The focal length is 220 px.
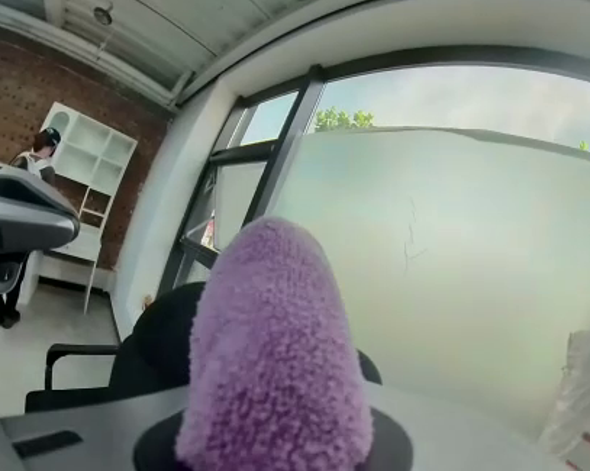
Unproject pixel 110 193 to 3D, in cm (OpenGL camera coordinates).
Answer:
(-205.2, 53.2, -200.3)

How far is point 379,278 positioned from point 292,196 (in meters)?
0.69

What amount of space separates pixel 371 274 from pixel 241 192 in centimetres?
118.6

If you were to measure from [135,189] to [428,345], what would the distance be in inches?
126.46

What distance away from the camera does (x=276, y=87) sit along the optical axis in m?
1.76

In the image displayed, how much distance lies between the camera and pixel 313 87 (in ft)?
4.59

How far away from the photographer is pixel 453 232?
72.6 centimetres

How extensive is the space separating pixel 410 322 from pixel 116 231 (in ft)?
10.26

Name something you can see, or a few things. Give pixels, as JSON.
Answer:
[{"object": "cloth", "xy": [277, 363]}, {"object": "large window", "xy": [466, 245]}]

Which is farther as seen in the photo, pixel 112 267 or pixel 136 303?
pixel 112 267

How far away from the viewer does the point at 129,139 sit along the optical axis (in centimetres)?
203.3

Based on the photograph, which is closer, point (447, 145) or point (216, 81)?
point (447, 145)

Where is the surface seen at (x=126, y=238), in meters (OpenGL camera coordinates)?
(-2.018, 0.011, -2.226)

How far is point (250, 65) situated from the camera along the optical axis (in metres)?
1.58

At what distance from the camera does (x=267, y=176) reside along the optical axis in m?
1.29

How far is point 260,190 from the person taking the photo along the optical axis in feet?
4.23

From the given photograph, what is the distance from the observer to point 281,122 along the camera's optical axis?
1.68m
